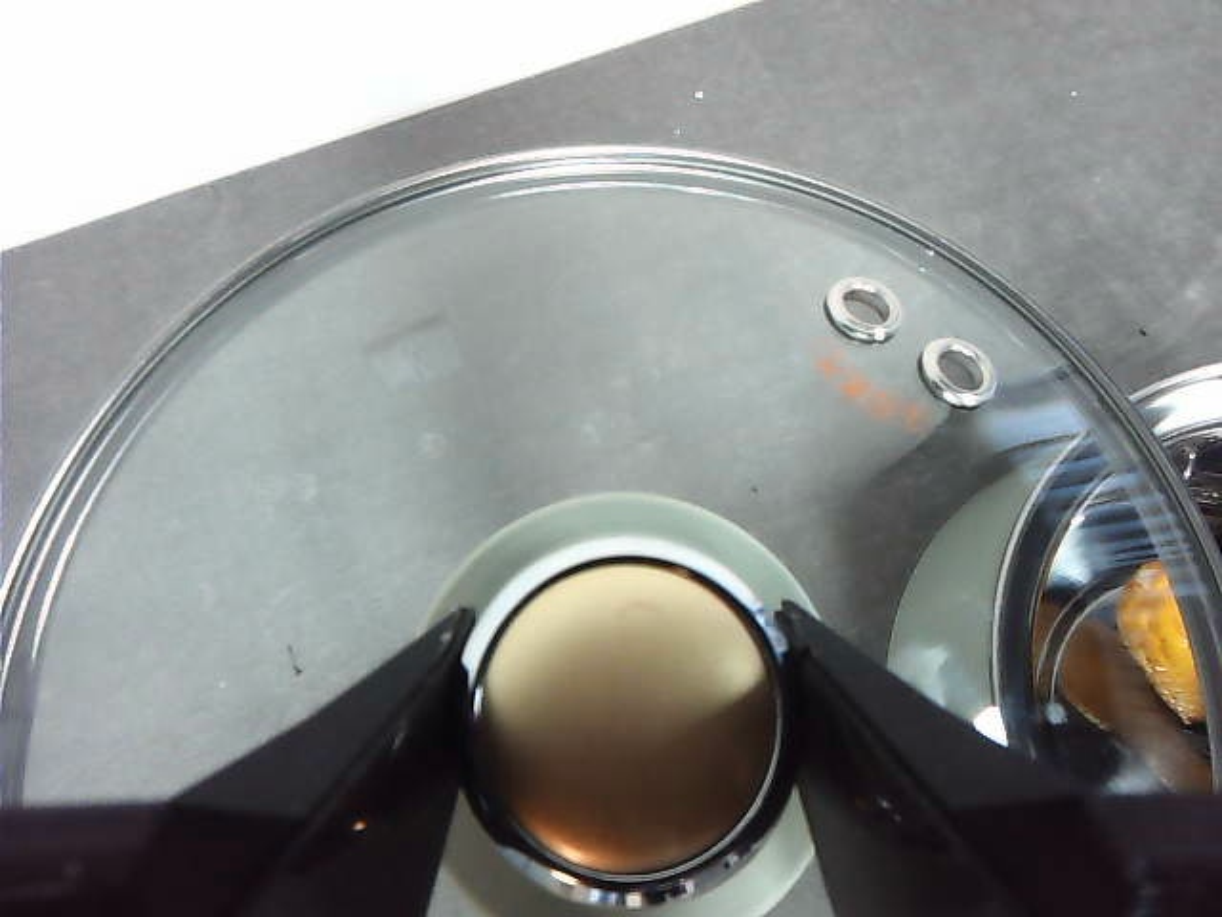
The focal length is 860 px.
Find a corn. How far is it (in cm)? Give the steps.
Location: (1169, 640)
Edge pixels: (1134, 576), (1182, 721)
Size in the image = √((1182 - 1134)² + (721 - 576)²) = 153 px
True size ≈ 5.9 cm
Distance from the camera = focal length · true size / size in the image = 860 · 5.9 / 153 = 33.2 cm
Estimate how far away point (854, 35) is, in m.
0.538
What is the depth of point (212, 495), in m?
0.448
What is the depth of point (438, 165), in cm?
51.7
